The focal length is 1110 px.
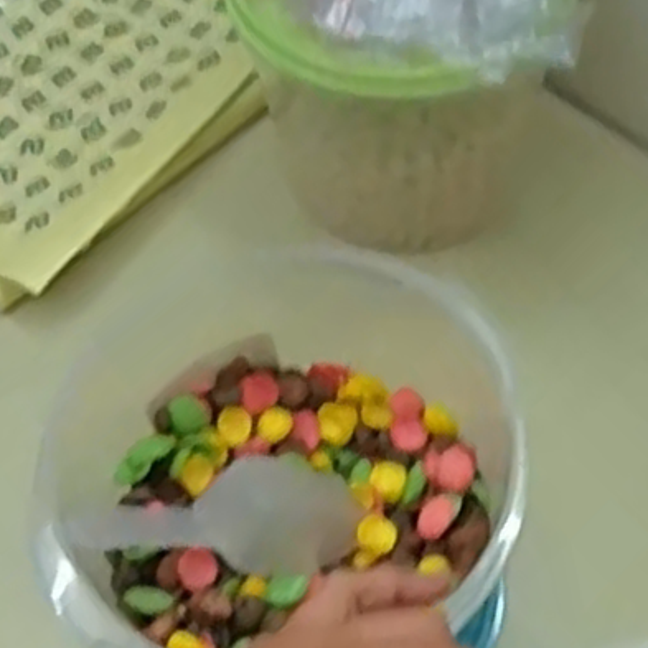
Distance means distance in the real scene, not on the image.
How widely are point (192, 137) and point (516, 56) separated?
0.961 feet

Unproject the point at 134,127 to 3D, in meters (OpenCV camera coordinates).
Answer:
(-0.139, -0.145, 0.826)

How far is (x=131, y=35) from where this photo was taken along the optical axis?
0.902 metres

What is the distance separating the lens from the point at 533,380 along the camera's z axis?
68.8 centimetres

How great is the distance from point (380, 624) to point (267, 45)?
38.5 cm

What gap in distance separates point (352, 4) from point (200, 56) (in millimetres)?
274

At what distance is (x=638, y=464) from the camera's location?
0.661 m

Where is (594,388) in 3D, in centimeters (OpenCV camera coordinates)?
(16.9, 4.0, 68.5)

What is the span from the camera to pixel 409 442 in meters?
0.583

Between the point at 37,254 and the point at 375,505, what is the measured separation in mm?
327

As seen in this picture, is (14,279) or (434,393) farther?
(14,279)

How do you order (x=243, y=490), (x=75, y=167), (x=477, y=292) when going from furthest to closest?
1. (x=75, y=167)
2. (x=477, y=292)
3. (x=243, y=490)

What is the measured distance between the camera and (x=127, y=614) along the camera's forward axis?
0.510 metres

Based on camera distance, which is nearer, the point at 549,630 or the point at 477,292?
the point at 549,630

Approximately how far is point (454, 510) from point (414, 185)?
0.246m

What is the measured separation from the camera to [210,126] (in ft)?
2.683

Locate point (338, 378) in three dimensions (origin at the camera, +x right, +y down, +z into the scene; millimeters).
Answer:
(8, 29, 604)

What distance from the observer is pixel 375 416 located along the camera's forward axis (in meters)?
0.597

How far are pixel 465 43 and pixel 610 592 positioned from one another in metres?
0.321

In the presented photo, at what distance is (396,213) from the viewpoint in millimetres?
730

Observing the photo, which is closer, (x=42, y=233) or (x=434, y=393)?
(x=434, y=393)

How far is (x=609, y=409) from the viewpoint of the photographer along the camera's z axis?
2.224 feet

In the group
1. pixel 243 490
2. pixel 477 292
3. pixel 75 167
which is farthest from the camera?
pixel 75 167
